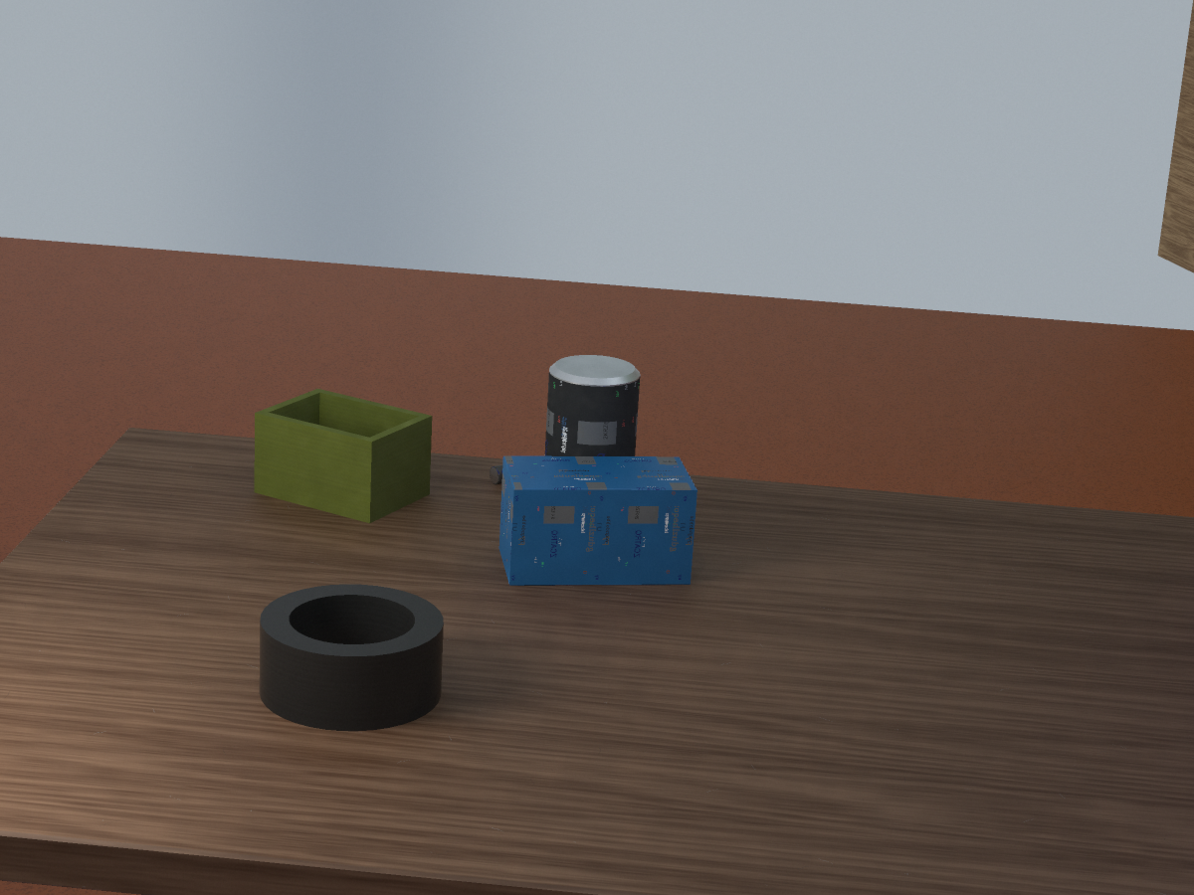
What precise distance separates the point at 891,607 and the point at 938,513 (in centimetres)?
20.3

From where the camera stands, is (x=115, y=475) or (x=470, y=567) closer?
(x=470, y=567)

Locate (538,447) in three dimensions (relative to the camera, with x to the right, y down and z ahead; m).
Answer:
(-0.123, 0.001, 4.781)

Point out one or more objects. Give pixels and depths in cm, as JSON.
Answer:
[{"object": "bin", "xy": [342, 457], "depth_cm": 165.3}]

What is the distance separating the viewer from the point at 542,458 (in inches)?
62.82

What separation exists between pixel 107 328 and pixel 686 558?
4.09m

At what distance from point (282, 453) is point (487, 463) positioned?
0.611 feet

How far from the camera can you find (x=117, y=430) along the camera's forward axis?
186.60 inches

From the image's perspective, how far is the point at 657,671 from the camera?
143.6 centimetres

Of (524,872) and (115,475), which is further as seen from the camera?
(115,475)

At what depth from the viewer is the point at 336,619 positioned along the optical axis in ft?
4.61

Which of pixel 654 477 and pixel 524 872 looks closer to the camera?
pixel 524 872

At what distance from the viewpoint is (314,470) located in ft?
5.48

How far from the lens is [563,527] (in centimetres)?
154.9

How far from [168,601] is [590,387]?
0.33m

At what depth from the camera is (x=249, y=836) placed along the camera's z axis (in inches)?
47.44

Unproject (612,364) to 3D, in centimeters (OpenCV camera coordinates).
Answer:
(1.1, -6.0, 164.8)

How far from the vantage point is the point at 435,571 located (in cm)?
157.5
